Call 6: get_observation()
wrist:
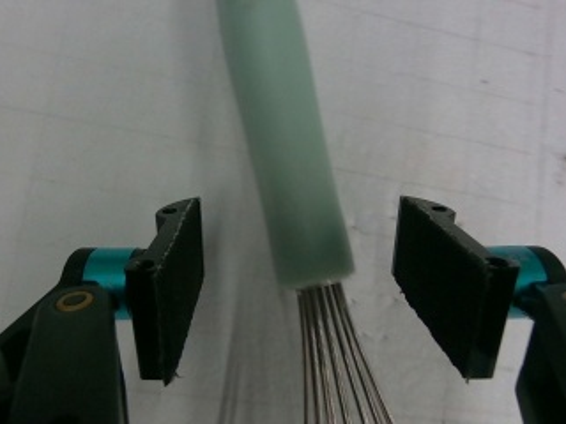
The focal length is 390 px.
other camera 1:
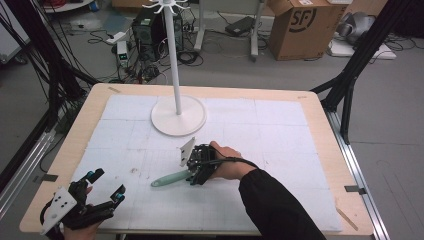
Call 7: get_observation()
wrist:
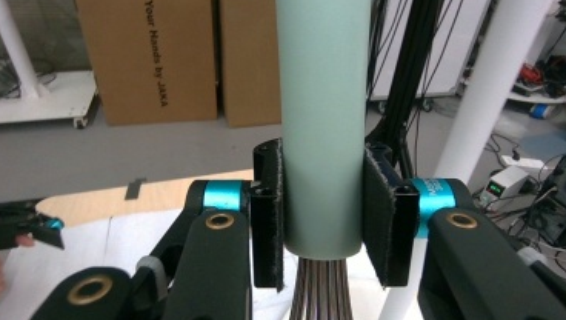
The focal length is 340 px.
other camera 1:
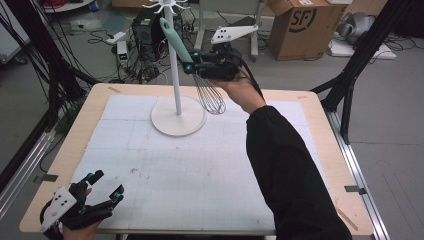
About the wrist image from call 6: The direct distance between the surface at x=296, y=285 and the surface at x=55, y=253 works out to 7.7 centimeters.
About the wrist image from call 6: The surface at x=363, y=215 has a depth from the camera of 13.5 centimeters.
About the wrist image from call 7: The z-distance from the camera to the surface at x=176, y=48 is 179.5 centimeters.
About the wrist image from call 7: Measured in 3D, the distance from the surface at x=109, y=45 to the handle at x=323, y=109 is 194.7 centimeters.
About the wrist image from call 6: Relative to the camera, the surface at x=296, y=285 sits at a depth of 12.8 centimeters.
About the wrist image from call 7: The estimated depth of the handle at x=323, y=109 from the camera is 8.6 centimeters.
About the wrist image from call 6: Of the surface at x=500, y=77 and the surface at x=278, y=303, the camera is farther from the surface at x=500, y=77.
